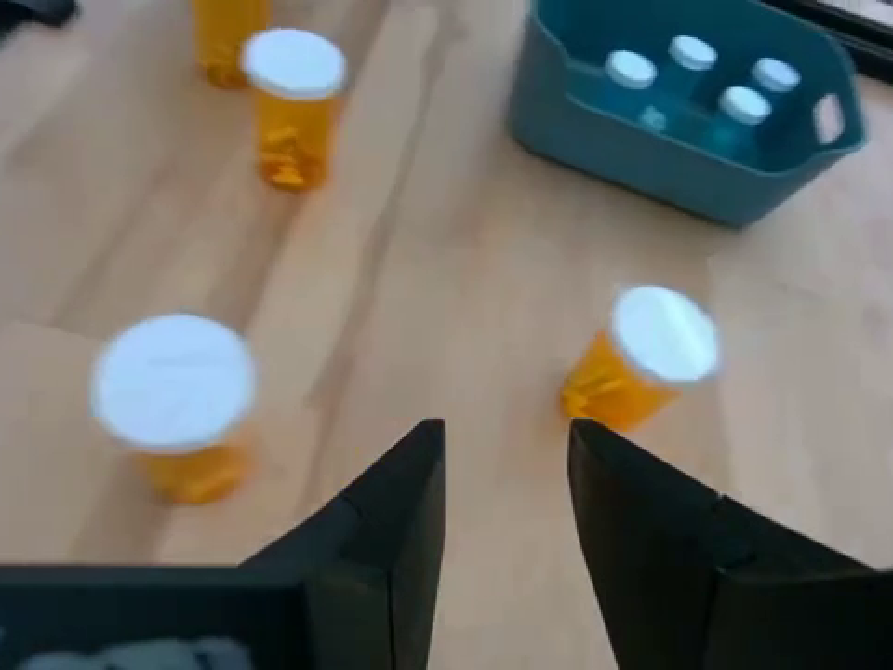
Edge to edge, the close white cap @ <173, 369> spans 1.8 in.
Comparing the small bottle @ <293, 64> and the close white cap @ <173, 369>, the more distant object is the small bottle.
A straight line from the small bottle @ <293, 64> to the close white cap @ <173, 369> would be 6.4 in long.
